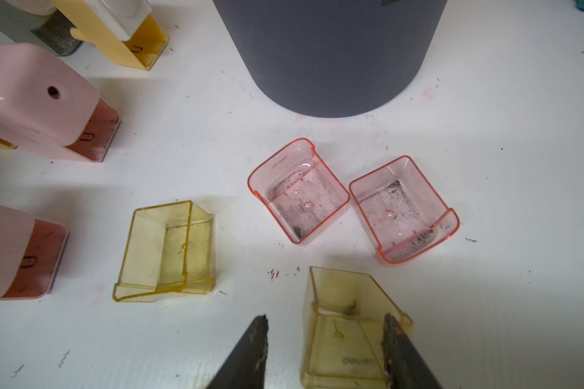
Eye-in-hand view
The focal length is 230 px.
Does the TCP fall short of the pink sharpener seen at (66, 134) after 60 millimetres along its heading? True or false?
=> true
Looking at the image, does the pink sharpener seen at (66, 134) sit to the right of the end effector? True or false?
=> false
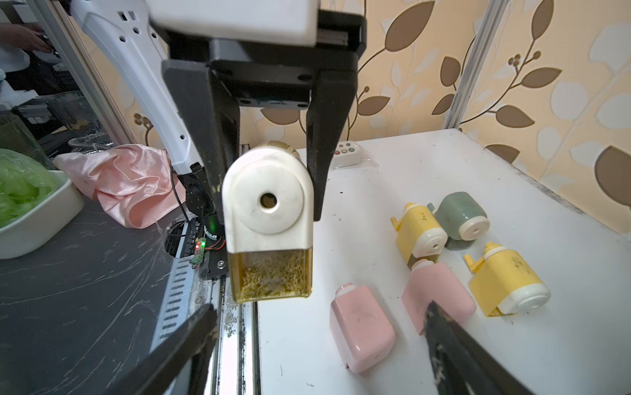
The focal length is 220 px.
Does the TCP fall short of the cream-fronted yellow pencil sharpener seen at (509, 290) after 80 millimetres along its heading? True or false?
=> true
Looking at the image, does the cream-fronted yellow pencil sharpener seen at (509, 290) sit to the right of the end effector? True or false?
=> true
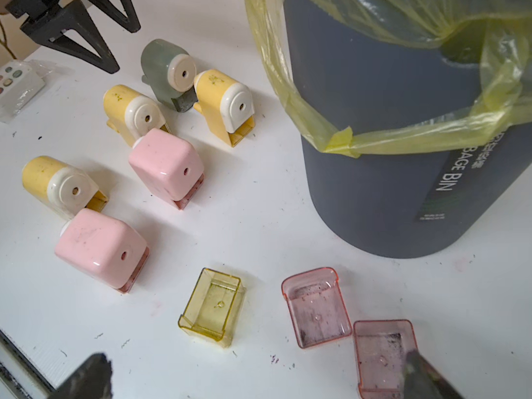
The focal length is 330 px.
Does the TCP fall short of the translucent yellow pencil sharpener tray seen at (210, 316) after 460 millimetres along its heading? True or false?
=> false
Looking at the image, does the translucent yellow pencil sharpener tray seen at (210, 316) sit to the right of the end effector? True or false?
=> false
